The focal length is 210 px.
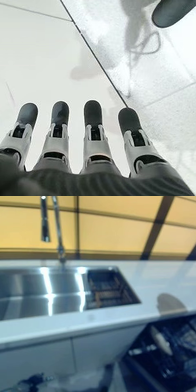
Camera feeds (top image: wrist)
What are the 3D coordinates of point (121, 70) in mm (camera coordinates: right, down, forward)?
(61, -74, 592)

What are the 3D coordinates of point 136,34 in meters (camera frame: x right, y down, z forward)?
(0.095, -0.164, 0.568)

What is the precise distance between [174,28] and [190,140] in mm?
283

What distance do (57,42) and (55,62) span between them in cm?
6.4

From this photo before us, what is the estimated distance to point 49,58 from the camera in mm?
323

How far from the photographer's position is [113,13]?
0.571 meters

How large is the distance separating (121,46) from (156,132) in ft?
0.817

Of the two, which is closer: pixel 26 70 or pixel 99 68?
pixel 26 70

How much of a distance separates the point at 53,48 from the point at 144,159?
302 millimetres

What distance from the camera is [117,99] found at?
19.85 inches

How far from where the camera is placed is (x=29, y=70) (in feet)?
0.864

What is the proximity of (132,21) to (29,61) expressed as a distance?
14.61 inches

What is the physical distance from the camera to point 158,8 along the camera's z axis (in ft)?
1.746

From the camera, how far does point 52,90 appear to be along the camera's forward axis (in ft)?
0.937

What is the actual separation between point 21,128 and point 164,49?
0.514 m

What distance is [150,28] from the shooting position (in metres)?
0.558

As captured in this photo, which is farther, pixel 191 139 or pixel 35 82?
pixel 191 139

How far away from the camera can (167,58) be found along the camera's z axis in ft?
1.846

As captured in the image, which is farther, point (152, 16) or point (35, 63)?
point (152, 16)

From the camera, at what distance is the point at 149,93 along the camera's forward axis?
58.6cm

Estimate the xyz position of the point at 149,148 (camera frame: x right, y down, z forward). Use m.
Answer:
(0.023, 0.023, 0.101)
